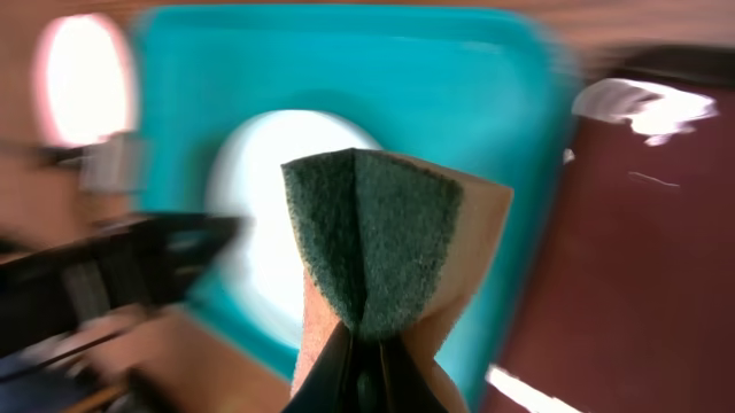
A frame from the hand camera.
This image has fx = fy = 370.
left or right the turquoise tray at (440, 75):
Right.
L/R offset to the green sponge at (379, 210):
Right: 0.4 centimeters.
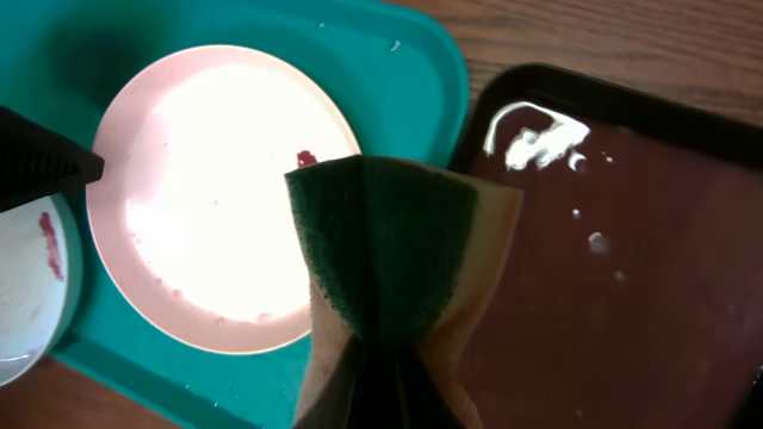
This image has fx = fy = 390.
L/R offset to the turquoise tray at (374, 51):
Left: 0.3 centimeters.
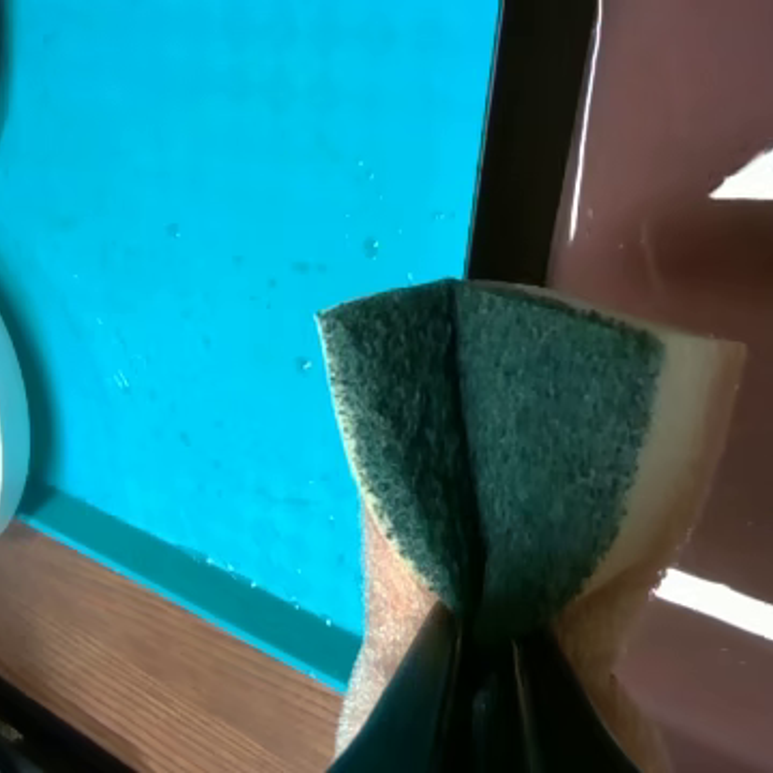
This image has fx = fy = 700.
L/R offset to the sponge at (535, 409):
Right: 0.7 centimeters.
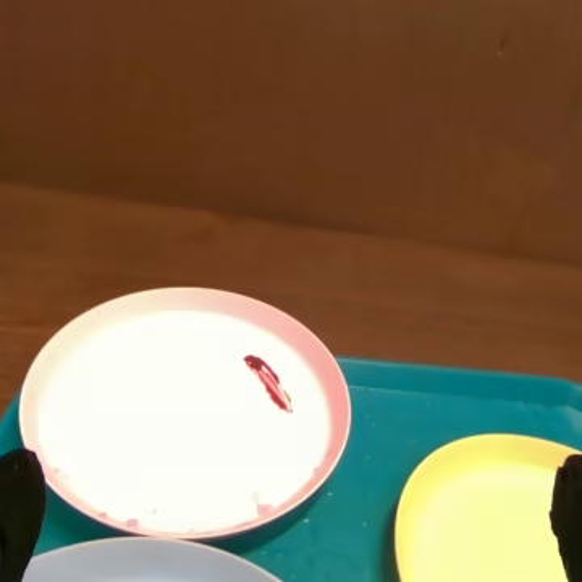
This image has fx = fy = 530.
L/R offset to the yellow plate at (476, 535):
Right: 9.5 centimeters.
